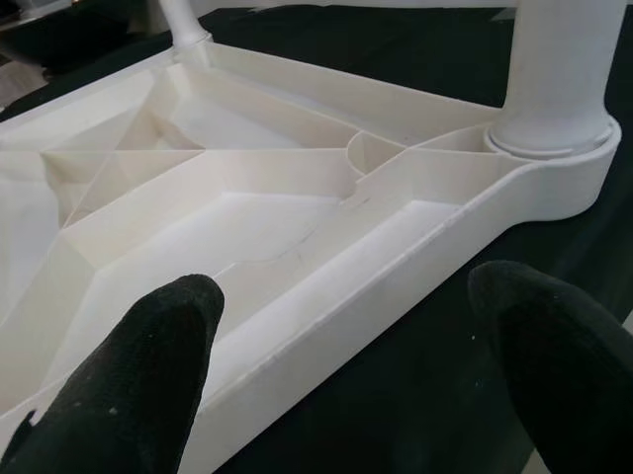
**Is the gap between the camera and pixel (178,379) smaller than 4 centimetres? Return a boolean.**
false

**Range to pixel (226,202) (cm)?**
roughly 26.6 centimetres

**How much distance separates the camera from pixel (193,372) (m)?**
roughly 0.080 metres

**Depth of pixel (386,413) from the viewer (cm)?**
roughly 14.9 centimetres

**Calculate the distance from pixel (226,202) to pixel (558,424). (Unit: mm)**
roughly 228 millimetres

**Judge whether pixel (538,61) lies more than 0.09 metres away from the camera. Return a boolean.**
true

